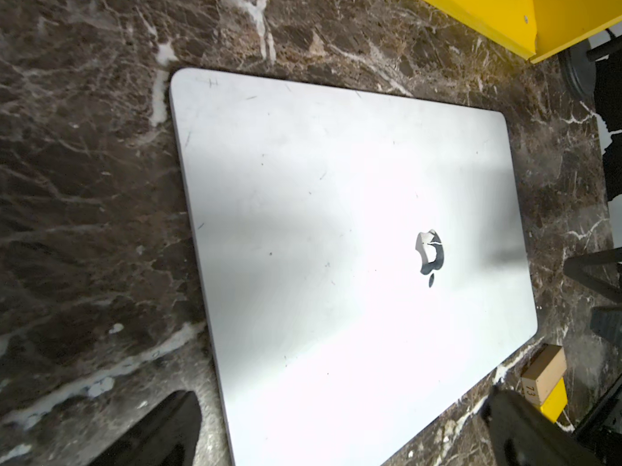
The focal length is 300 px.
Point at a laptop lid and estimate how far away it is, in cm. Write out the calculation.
Pixel: (329, 213)
Endpoints: (334, 88), (392, 455)
Size in pixels = sqrt((392 - 334)^2 + (455 - 88)^2) = 372 px
Real size ≈ 22.1 cm
Depth = focal length * real size / size in pixels = 300 * 22.1 / 372 = 17.8 cm
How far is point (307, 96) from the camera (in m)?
0.178
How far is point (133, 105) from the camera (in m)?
0.132
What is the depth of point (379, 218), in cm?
20.1
